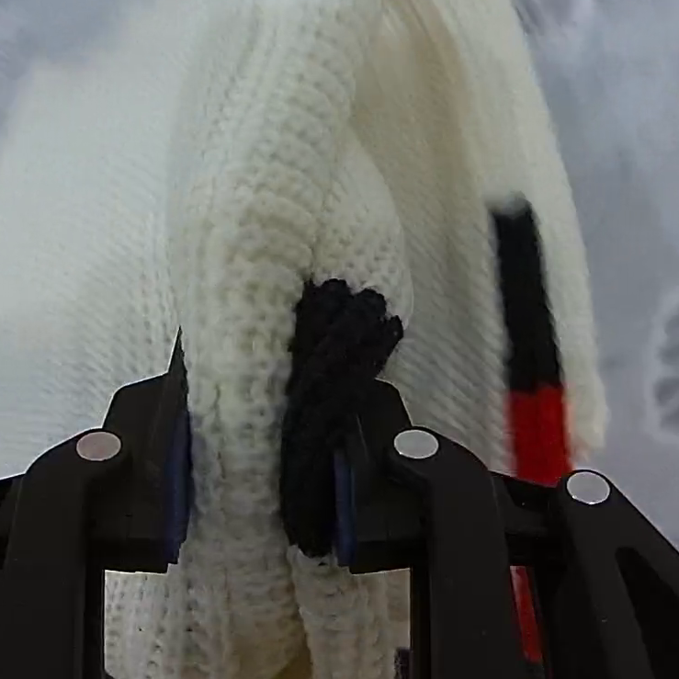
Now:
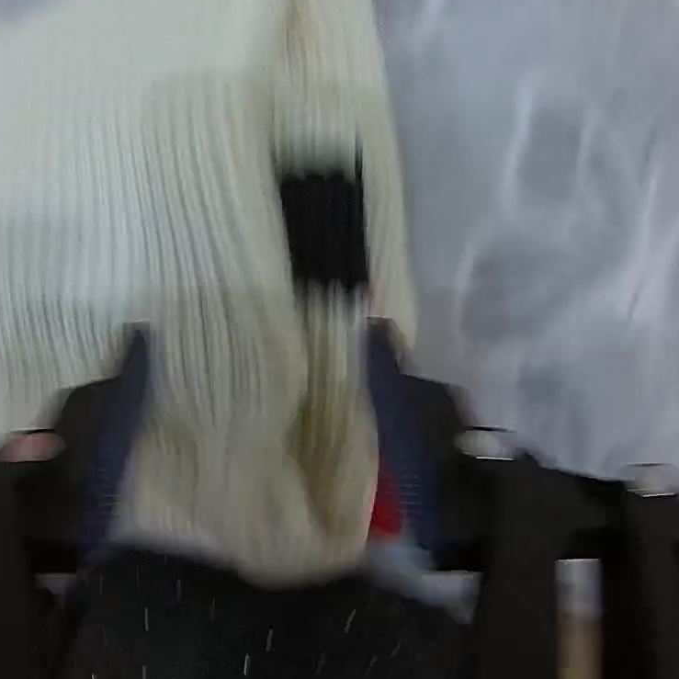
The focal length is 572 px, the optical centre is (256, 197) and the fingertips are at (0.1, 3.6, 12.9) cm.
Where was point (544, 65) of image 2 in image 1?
out of view
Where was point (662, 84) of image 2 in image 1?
out of view
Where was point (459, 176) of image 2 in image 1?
[641, 222]
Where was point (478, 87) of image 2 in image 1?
[650, 106]
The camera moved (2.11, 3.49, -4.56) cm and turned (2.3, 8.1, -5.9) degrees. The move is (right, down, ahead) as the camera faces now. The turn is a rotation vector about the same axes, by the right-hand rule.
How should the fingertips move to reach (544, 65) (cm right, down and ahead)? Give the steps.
Same point in image 1: out of view, so can't triangulate
Depth by eye ≈ 21.7 cm
Right of the camera ≈ 12.3 cm
Down from the camera ≈ -5.6 cm
Offset = (right, down, depth) - fingertips = (12.3, -5.6, 21.7) - (0.1, 3.6, 12.9) = (12.2, -9.2, 8.8) cm
Between the fingers? no
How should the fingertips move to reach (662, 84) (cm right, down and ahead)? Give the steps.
Same point in image 1: out of view, so can't triangulate
Depth by eye ≈ 19.3 cm
Right of the camera ≈ 17.2 cm
Down from the camera ≈ -4.8 cm
Offset = (right, down, depth) - fingertips = (17.2, -4.8, 19.3) - (0.1, 3.6, 12.9) = (17.1, -8.4, 6.4) cm
Between the fingers? no
